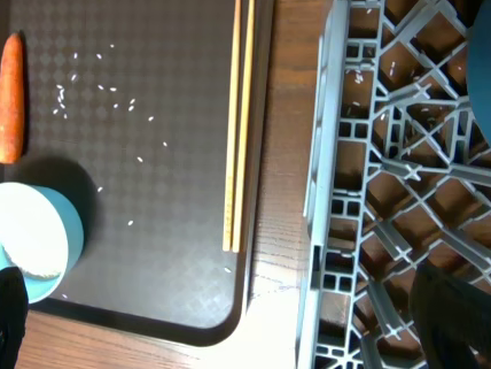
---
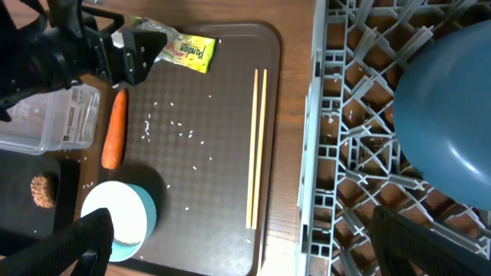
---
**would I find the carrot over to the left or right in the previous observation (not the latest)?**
left

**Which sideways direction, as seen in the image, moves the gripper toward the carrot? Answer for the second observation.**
left

